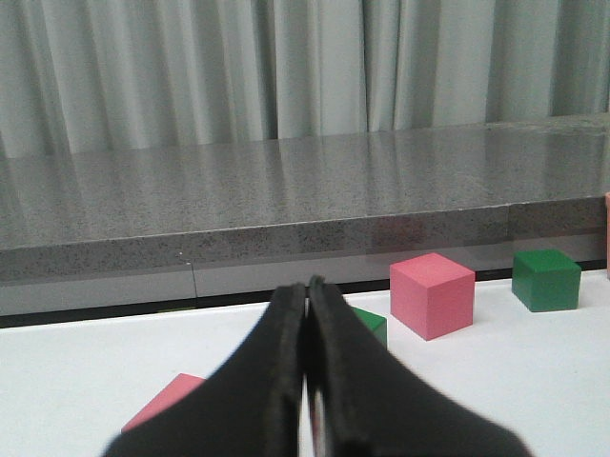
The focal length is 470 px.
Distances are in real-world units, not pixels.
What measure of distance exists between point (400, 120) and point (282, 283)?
2.329 feet

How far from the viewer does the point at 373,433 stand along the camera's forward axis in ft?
0.194

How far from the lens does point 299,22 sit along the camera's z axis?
1088mm

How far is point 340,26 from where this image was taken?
42.05 inches

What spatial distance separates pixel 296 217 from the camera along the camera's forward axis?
21.58 inches

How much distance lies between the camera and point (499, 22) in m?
1.140

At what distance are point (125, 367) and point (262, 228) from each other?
197mm

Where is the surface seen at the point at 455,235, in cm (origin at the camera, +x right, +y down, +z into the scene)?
(17.5, 3.3, 54.8)

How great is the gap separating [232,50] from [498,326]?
870 mm

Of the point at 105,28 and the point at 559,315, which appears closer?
the point at 559,315

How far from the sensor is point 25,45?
3.527 feet

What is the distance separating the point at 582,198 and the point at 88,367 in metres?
0.564

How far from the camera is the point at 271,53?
1104 mm

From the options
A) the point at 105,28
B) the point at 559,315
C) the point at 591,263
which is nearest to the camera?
the point at 559,315

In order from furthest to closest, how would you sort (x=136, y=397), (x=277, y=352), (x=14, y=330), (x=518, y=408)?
(x=14, y=330) → (x=136, y=397) → (x=518, y=408) → (x=277, y=352)

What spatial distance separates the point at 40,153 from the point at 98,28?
0.333 meters

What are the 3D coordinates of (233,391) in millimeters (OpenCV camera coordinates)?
(-11, 28, 71)

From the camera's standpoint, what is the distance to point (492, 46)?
1120 mm

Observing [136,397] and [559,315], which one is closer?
[136,397]

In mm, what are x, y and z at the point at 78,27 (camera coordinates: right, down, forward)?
(-511, -406, 1062)

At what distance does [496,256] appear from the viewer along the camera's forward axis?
0.566m

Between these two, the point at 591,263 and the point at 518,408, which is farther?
the point at 591,263

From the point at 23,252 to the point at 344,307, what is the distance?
1.724ft
